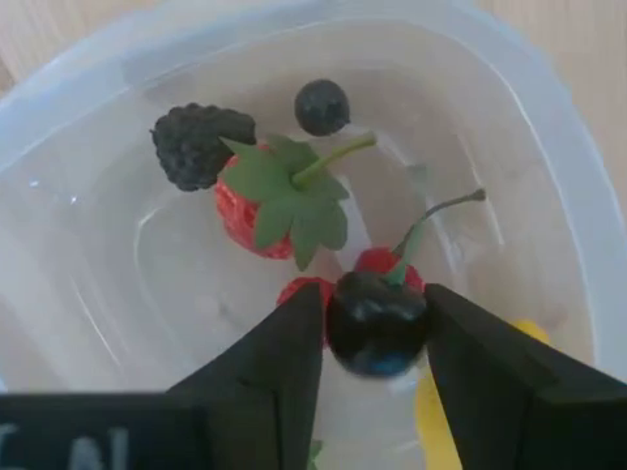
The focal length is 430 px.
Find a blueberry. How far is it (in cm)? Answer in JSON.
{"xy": [323, 105], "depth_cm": 11.5}
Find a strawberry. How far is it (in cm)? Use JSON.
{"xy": [267, 206], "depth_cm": 10.3}
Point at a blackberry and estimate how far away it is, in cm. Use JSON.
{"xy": [192, 145], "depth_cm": 10.9}
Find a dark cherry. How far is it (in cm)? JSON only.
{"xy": [378, 332], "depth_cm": 9.3}
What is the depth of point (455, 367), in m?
0.090
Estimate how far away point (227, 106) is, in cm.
12.9
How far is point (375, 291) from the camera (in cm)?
9.5
